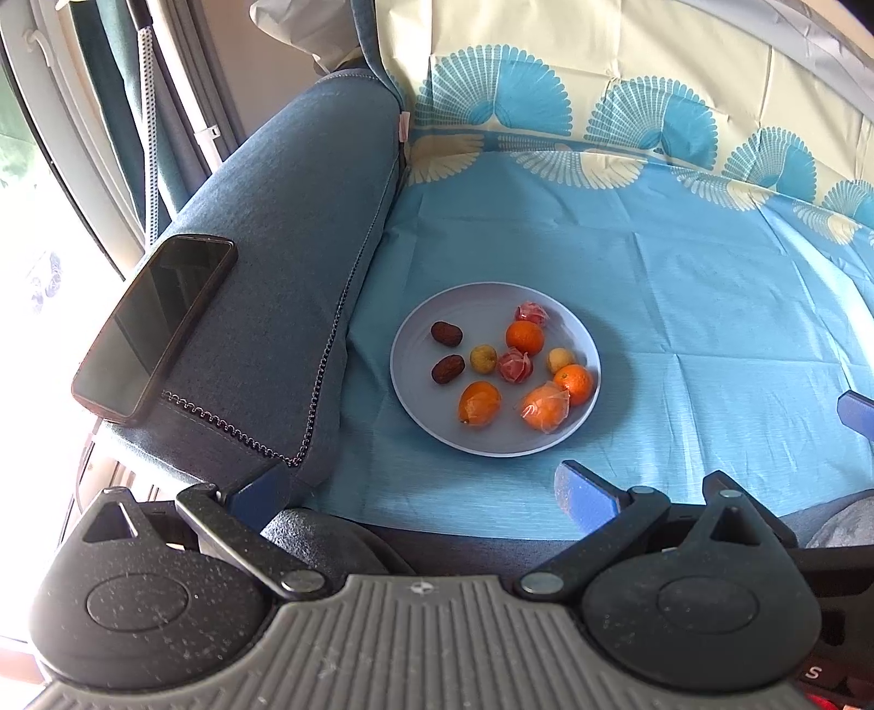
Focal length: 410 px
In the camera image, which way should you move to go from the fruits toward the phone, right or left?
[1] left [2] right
[1]
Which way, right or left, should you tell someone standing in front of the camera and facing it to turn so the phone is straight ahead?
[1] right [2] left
[1]
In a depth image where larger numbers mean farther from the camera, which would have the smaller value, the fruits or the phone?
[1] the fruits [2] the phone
[2]
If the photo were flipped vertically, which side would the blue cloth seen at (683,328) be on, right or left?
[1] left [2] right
[2]
